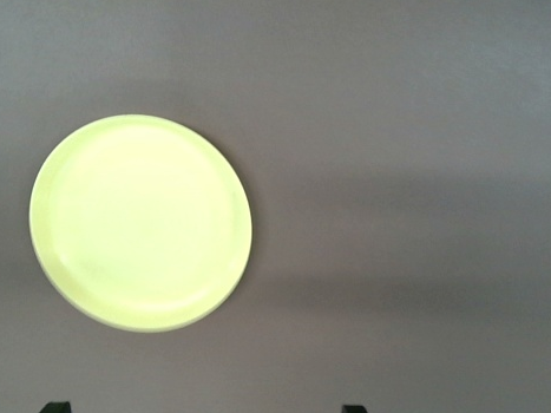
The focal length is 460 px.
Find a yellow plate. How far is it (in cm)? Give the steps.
Pixel: (140, 224)
Endpoints: (30, 223), (250, 223)
Span in pixels = 250 - 30 = 220 px
Physical span ~ 18.4 cm
Distance from the camera = focal length * physical span / span in pixels = 460 * 18.4 / 220 = 38.5 cm
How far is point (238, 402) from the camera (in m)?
0.443
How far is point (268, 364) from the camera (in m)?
0.430
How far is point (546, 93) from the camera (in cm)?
35.6
